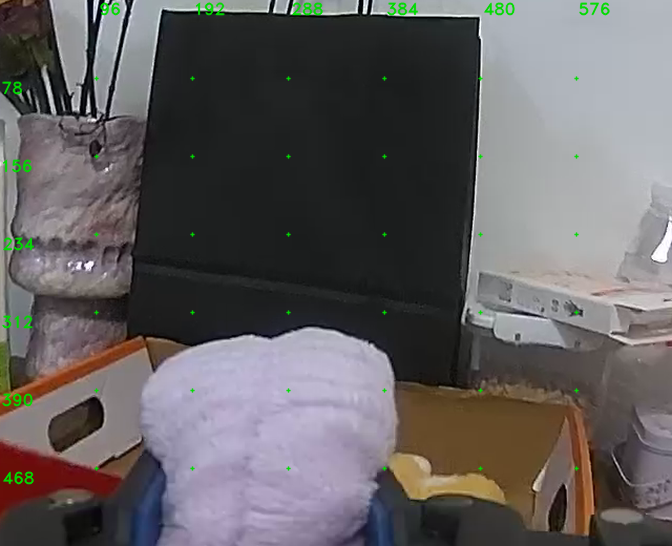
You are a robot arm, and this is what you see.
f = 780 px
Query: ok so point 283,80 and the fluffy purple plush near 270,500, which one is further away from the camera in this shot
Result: point 283,80
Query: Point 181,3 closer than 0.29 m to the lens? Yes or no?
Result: no
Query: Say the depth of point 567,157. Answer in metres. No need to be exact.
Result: 0.62 m
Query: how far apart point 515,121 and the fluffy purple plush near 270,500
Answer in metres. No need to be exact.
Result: 0.56 m
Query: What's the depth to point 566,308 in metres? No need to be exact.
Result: 0.51 m
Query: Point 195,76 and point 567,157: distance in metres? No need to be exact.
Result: 0.30 m
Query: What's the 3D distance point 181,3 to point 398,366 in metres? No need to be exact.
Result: 0.38 m
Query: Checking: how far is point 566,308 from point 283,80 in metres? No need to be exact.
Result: 0.26 m
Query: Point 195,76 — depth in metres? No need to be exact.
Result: 0.57 m
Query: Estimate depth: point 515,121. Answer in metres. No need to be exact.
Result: 0.62 m
